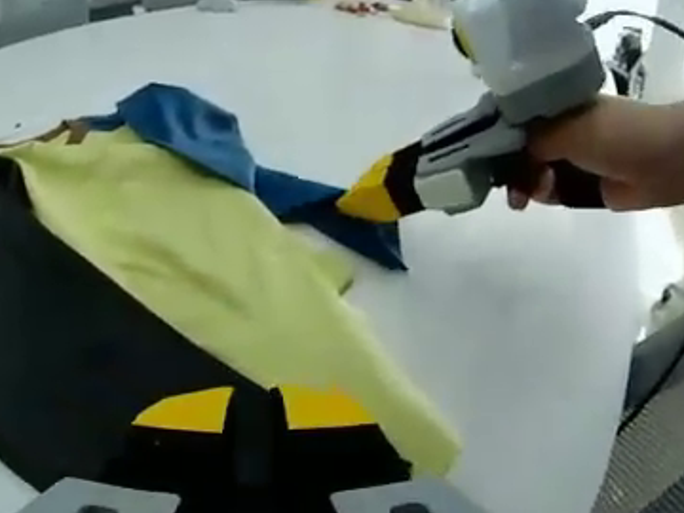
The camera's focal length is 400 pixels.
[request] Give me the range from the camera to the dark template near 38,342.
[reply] Approx. 14.8 centimeters
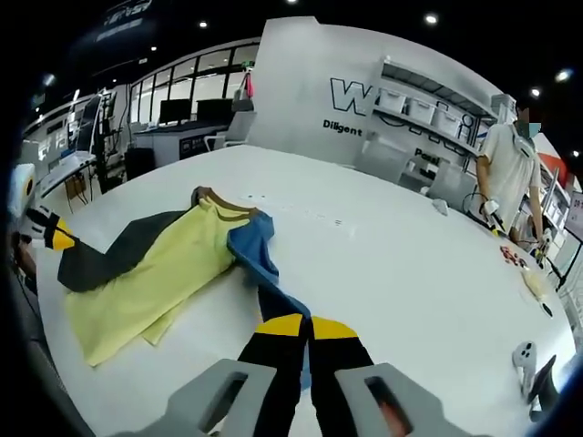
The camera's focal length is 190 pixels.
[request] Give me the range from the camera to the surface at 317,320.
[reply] Approx. 9.5 centimeters
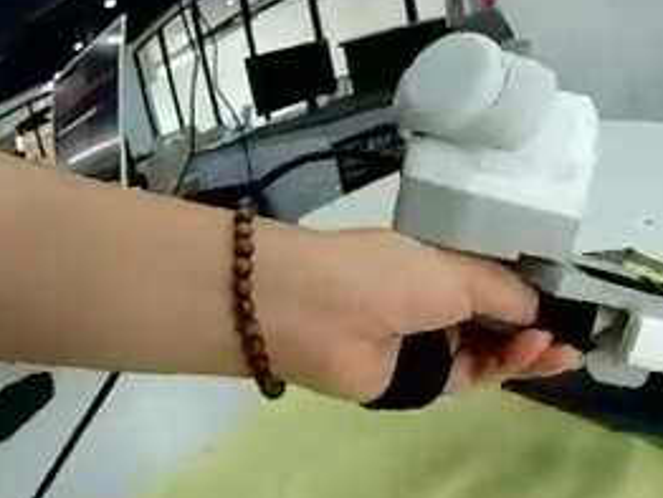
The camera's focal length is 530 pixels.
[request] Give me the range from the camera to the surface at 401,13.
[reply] Approx. 378.4 centimeters
